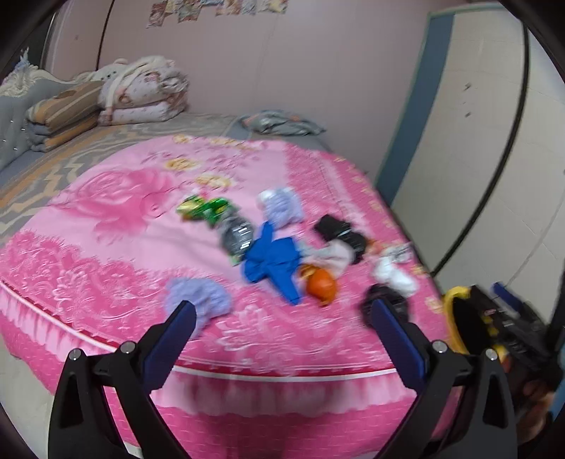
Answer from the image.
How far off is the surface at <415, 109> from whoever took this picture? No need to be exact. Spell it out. one hundred twenty-seven centimetres
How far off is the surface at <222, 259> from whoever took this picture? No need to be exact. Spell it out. thirty centimetres
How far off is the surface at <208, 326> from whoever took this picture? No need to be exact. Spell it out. twenty-one centimetres
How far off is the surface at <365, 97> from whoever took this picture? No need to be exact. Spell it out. one hundred forty-two centimetres
